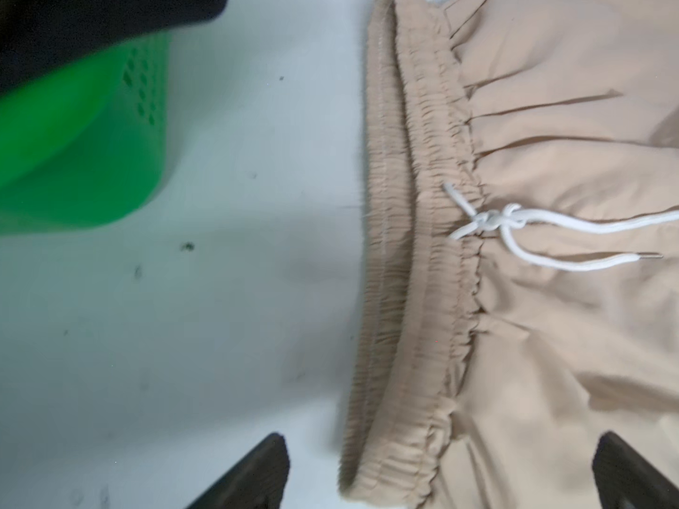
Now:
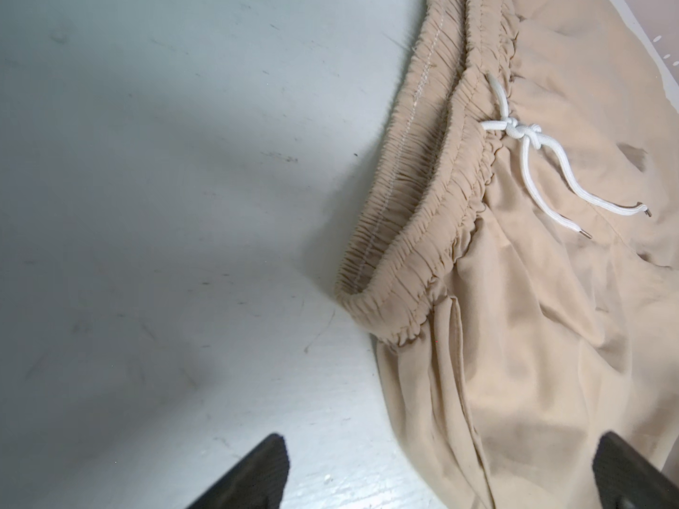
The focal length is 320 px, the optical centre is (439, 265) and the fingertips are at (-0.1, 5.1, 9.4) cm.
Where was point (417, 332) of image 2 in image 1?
[426, 493]
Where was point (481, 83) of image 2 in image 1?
[438, 198]
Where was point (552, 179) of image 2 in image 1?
[565, 234]
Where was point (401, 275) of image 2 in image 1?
[388, 449]
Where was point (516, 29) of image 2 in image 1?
[469, 108]
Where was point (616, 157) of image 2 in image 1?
[651, 160]
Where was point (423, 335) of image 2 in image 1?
[434, 493]
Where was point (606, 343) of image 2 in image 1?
out of view
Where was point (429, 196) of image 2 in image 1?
[403, 358]
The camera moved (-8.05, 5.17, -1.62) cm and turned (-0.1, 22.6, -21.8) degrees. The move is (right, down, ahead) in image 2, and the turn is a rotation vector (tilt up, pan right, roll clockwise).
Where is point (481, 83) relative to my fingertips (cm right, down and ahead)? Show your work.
Same point in image 1: (438, 198)
Lens distortion: small
With the camera's turn undone = (438, 198) rotated by (0.1, -22.6, 21.8) degrees = (336, 173)
Parallax in x = 336 - 481 = -145 px
Pixels from centre = 336 - 439 = -103 px
Depth = (focal length * move right - pixels from centre * move ahead) / parallax = (320 * (-8.05) - (-103) * (-1.62)) / (-145) = (-2576 - 166.86) / (-145) = -2742.86 / (-145) = 18.9 cm
Right of the camera: about 2.5 cm
Down from the camera: about -10.0 cm
Offset = (right, down, depth) - fingertips = (2.5, -10.0, 18.9) - (-0.1, 5.1, 9.4) = (2.6, -15.1, 9.5) cm
Would closing now pinch that exact spot? no
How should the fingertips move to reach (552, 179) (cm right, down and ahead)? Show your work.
Same point in image 1: (565, 234)
Lens distortion: small
With the camera's turn undone = (565, 234) rotated by (0.1, -22.6, 21.8) degrees = (438, 258)
Parallax in x = 438 - 552 = -114 px
Pixels from centre = 438 - 439 = -1 px
Depth = (focal length * move right - pixels from centre * move ahead) / parallax = (320 * (-8.05) - (-1) * (-1.62)) / (-114) = (-2576 - 1.62) / (-114) = -2577.62 / (-114) = 22.6 cm
Right of the camera: about 8.0 cm
Down from the camera: about -5.7 cm
Offset = (right, down, depth) - fingertips = (8.0, -5.7, 22.6) - (-0.1, 5.1, 9.4) = (8.1, -10.8, 13.2) cm
Would closing now pinch that exact spot? no
